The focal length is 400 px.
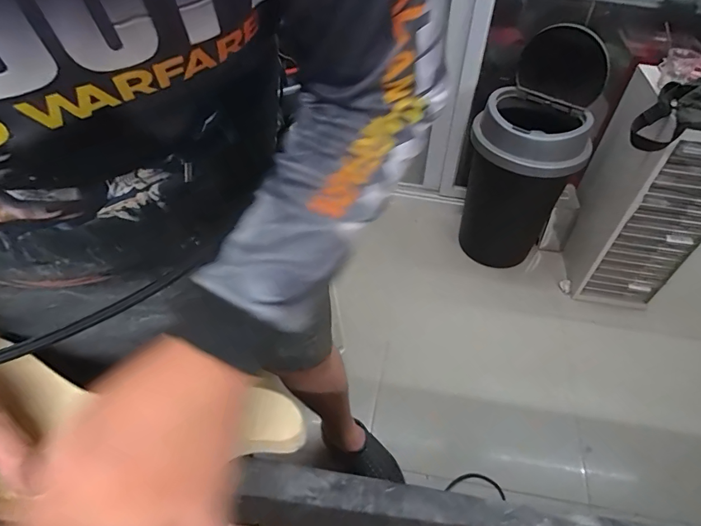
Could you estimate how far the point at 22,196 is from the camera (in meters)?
0.268

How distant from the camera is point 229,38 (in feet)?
0.723

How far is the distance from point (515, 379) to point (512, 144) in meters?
0.813

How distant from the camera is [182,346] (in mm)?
277

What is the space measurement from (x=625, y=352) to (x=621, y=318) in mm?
137

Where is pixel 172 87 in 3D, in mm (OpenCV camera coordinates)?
(-94, -95, 227)

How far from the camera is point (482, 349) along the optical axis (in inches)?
57.53

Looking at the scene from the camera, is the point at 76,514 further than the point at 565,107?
No

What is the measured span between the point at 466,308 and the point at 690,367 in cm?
79.1

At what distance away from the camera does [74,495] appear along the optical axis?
0.771 ft

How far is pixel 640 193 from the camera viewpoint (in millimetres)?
1087

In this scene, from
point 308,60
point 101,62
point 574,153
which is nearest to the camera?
point 101,62

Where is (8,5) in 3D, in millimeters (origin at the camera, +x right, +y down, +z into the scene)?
(-128, -97, 166)

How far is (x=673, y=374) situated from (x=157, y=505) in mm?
1617

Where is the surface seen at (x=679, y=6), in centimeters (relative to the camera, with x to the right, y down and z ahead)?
(121.4, -94.3, 134.2)

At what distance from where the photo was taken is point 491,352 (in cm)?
144.5

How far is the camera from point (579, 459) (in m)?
1.124

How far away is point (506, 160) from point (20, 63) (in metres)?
1.213

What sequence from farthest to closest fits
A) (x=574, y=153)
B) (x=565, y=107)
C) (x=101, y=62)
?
1. (x=565, y=107)
2. (x=574, y=153)
3. (x=101, y=62)

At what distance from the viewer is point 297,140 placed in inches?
12.25

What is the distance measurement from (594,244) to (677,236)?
9.86 inches

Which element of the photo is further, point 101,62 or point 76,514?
point 76,514

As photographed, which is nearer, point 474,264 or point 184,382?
point 184,382
